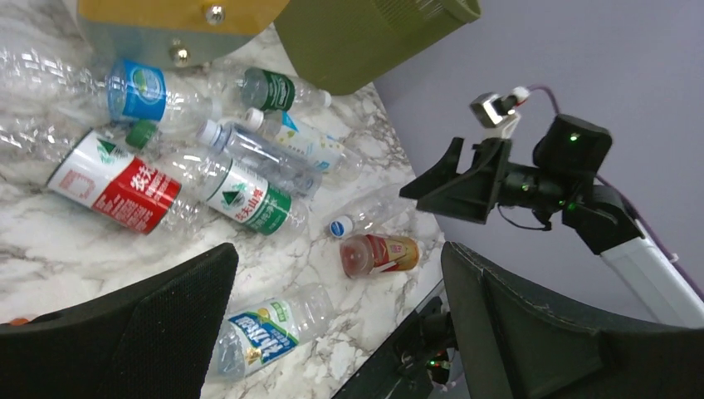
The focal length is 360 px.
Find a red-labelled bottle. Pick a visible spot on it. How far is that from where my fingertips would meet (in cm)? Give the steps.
Where the fingertips would meet: pixel (337, 248), depth ≈ 14.9 cm
Red-labelled bottle: pixel (373, 253), depth ≈ 54.9 cm
Forward = object depth - fingertip depth = 54.9 - 14.9 = 40.0 cm
Right of the fingertips ≈ 3.5 cm
Down from the fingertips ≈ 5.7 cm
Distance = sqrt(forward^2 + right^2 + down^2) = sqrt(40.0^2 + 3.5^2 + 5.7^2) = 40.6 cm
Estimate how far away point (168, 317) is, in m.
0.093
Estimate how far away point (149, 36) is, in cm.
37.3
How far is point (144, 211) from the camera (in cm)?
33.3
